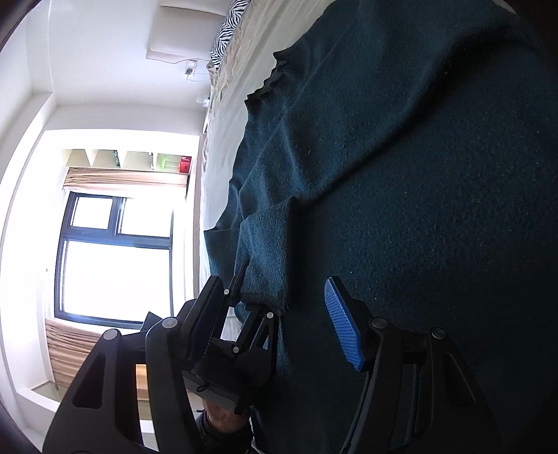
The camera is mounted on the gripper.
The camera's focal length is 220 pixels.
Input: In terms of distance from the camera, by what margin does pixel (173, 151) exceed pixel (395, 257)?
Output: About 205 cm
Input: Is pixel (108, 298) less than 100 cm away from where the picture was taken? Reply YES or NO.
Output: NO
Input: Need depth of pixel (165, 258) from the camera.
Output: About 247 cm
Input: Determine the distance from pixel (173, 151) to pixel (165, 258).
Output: About 132 cm
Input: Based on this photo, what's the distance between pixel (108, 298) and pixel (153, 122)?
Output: About 212 cm
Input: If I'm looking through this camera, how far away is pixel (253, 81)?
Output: About 40 cm
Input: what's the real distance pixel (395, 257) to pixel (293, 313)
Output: About 13 cm
